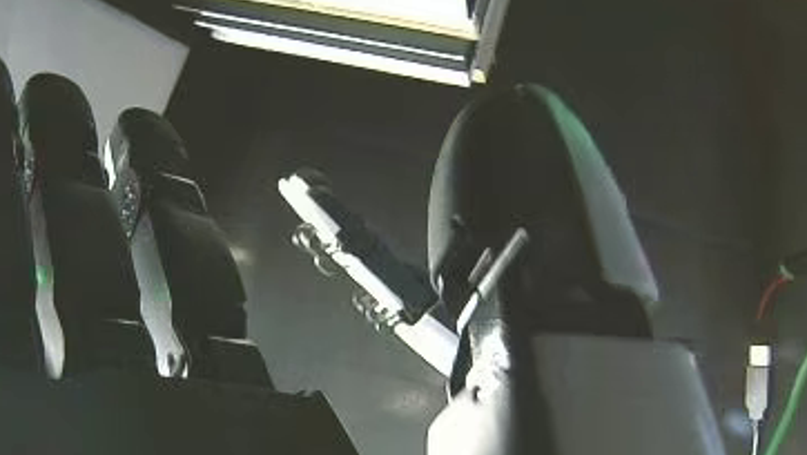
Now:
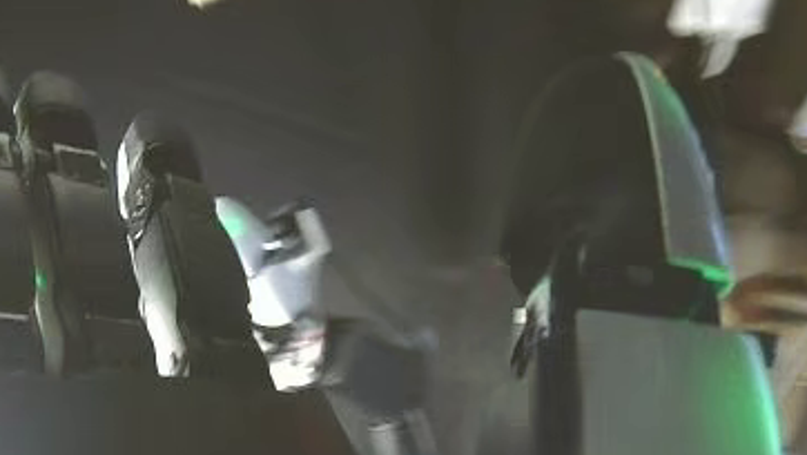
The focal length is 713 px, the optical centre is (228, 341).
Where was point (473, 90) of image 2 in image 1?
[785, 162]
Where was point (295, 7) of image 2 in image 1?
[582, 84]
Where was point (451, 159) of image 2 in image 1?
[754, 235]
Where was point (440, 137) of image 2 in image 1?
[742, 212]
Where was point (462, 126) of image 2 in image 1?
[770, 200]
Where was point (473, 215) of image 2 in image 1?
[779, 296]
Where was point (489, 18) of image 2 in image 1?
out of view
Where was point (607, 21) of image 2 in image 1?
out of view
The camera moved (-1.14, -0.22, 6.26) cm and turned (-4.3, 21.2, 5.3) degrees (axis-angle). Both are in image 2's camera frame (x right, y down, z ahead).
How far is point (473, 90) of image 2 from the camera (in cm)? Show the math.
Same point in image 1: (785, 162)
Lens distortion: too large to triangulate
Depth ≈ 84.6 cm
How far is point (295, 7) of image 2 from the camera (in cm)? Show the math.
Same point in image 1: (582, 84)
Lens distortion: too large to triangulate
Depth ≈ 76.3 cm
